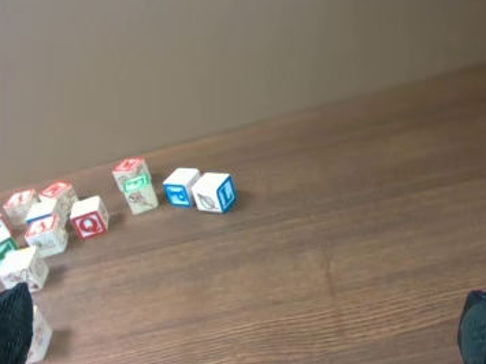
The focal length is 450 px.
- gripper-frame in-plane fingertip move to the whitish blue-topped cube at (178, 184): Left: 0.075 m, down: 0.159 m.
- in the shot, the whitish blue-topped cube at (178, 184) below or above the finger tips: Above.
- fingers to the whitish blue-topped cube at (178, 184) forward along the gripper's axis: 0.343 m.
